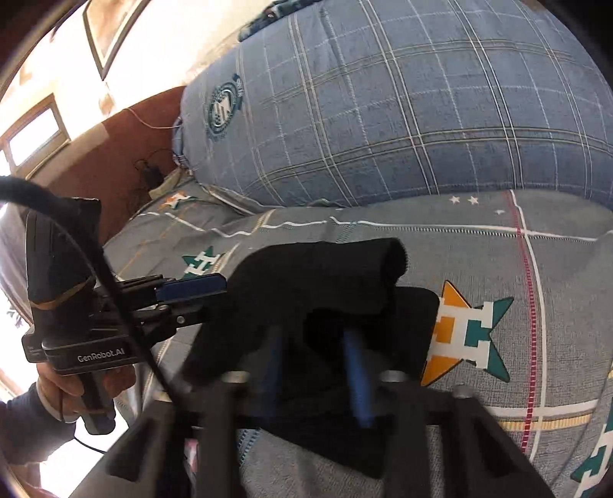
Find the distance between pixel (203,208) and the camera.
About 51.6 cm.
How far would I have to move to get from pixel (266,198) to pixel (409,401) in a straight line?
About 49.5 cm.
How far is pixel (215,309) from where the picture was taken?
About 14.7 cm.
What's farther from the viewpoint: pixel (266,198) or pixel (409,401)?
Pixel (266,198).
How far does pixel (504,218) lie from the point of view of this shot?
About 21.7 cm.
Pixel (473,285) and pixel (429,232): which of them is farther from the lens?
Pixel (429,232).
